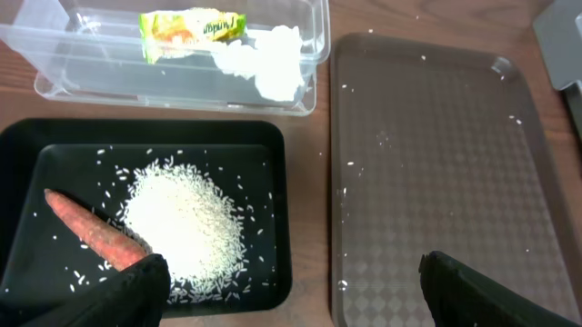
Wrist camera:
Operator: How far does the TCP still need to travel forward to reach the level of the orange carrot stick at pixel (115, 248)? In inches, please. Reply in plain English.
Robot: The forward distance from the fingertips along the gripper's axis to the orange carrot stick at pixel (115, 248) is 5.2 inches.
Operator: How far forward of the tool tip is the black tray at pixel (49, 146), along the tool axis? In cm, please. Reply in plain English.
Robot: Only counting the approach direction, the black tray at pixel (49, 146) is forward of the fingertip plane by 22.3 centimetres.
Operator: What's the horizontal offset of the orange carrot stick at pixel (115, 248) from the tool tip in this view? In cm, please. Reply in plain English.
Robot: The lateral move that lines the hand up with the orange carrot stick at pixel (115, 248) is 15.9 centimetres to the left.
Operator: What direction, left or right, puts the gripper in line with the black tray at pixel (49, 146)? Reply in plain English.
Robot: Relative to the gripper, the black tray at pixel (49, 146) is on the left.
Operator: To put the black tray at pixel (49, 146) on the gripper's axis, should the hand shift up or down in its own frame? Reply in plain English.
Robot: For pointing at the black tray at pixel (49, 146), the required vertical shift in the tool frame is down.
